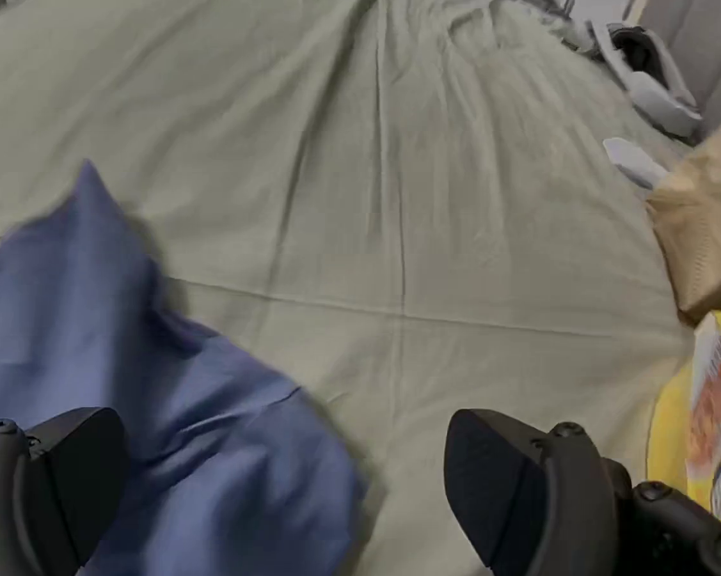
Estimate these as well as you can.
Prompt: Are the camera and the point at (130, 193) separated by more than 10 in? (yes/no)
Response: No

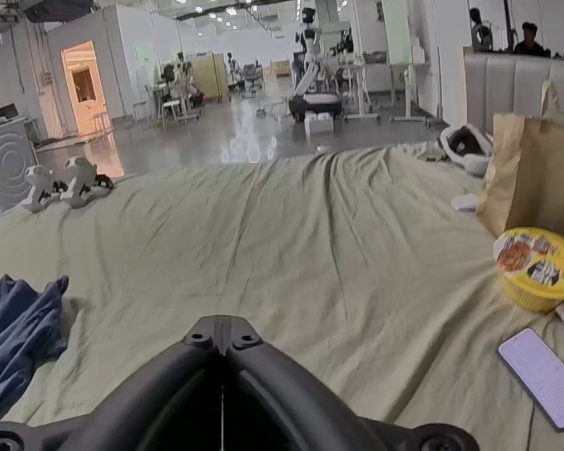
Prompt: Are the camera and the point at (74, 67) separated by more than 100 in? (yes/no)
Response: Yes

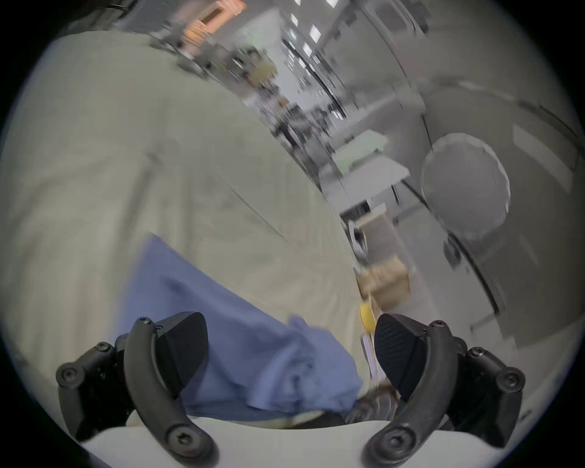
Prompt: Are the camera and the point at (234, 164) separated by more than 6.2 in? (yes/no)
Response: Yes

